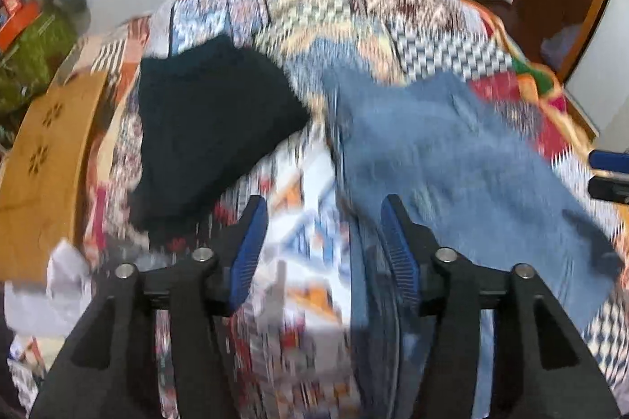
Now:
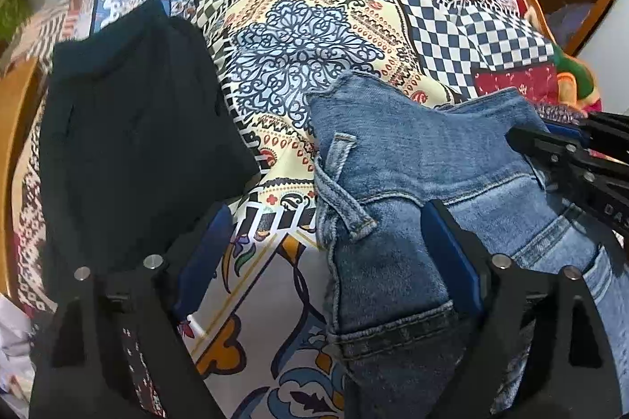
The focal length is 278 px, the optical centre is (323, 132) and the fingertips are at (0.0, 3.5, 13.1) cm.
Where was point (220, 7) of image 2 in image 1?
[275, 43]
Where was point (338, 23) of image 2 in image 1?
[352, 52]
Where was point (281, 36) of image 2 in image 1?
[318, 59]
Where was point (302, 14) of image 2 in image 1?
[330, 48]
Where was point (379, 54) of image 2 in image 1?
[376, 70]
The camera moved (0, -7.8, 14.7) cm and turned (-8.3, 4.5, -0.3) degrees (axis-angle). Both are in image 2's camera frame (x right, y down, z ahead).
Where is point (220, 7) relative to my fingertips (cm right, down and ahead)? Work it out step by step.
In image 1: (275, 43)
Lens distortion: too large to triangulate
Depth ≈ 27.1 cm
Right of the camera ≈ -11.6 cm
Down from the camera ≈ -13.9 cm
From the fingertips = (right, down, depth) - fingertips = (-11.6, -13.9, 27.1) - (0.0, 3.5, 13.1) = (-11.6, -17.4, 14.0) cm
Between the fingers? no
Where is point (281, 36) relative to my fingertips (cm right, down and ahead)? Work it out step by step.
In image 1: (318, 59)
Lens distortion: too large to triangulate
Depth ≈ 20.5 cm
Right of the camera ≈ -3.3 cm
Down from the camera ≈ -7.5 cm
From the fingertips = (right, down, depth) - fingertips = (-3.3, -7.5, 20.5) - (0.0, 3.5, 13.1) = (-3.3, -11.0, 7.4) cm
Between the fingers? no
